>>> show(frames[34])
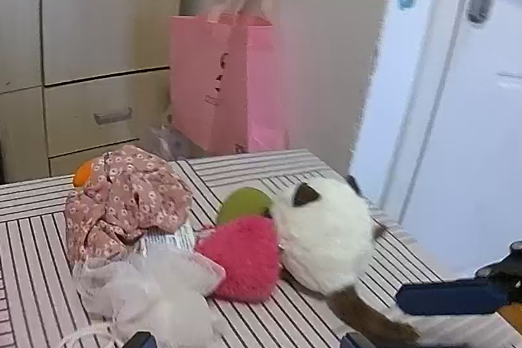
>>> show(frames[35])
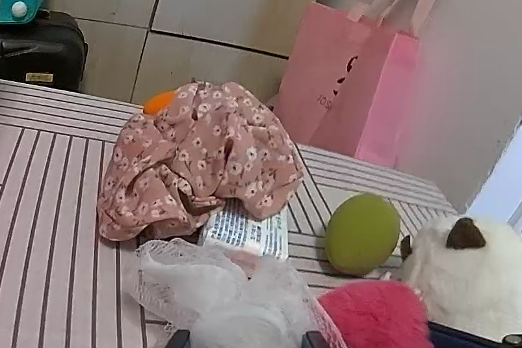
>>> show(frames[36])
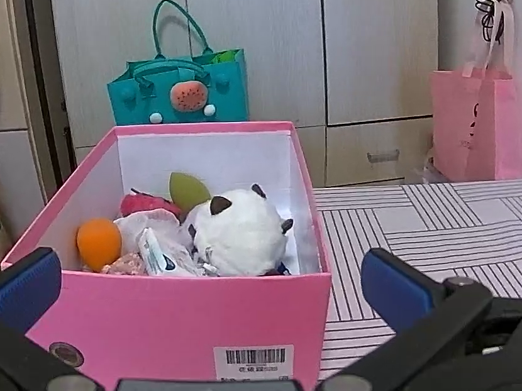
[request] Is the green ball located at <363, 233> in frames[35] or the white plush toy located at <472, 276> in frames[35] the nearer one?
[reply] the white plush toy
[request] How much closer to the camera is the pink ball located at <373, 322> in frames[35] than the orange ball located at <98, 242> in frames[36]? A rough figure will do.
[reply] 21 cm
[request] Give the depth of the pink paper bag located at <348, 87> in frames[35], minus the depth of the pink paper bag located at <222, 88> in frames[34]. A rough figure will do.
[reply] -13 cm
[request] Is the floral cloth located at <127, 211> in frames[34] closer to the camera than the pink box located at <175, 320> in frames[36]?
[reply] no
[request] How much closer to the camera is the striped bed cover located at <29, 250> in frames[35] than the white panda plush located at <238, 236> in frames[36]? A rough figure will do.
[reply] 18 cm
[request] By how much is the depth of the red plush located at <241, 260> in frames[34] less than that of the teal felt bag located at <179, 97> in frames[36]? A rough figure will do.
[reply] 69 cm
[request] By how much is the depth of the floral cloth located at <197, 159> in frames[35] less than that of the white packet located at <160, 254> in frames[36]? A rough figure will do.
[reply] 14 cm
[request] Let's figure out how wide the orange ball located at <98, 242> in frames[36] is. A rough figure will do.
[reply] about 4 cm
